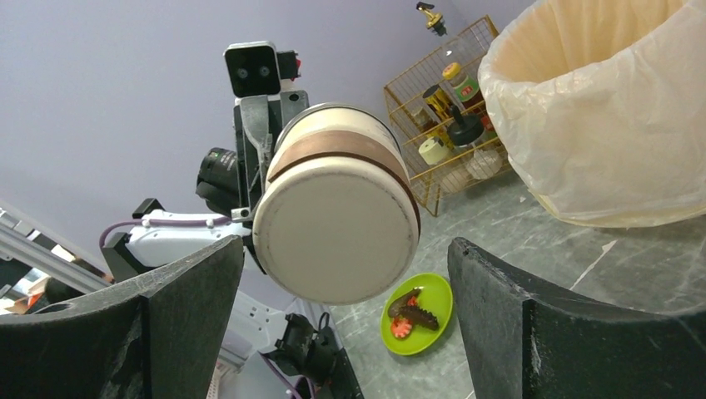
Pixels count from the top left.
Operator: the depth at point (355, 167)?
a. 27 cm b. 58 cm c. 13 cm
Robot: c
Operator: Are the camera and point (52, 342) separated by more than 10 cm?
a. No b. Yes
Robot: a
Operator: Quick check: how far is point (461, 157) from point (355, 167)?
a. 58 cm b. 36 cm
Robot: a
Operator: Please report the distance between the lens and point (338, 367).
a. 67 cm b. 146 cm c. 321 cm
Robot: a
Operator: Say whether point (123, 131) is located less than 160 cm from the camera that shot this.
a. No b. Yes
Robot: b
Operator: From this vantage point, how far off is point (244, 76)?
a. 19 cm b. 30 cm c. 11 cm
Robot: b
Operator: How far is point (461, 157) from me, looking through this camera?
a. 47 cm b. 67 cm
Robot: b
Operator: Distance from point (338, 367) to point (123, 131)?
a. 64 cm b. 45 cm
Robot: a
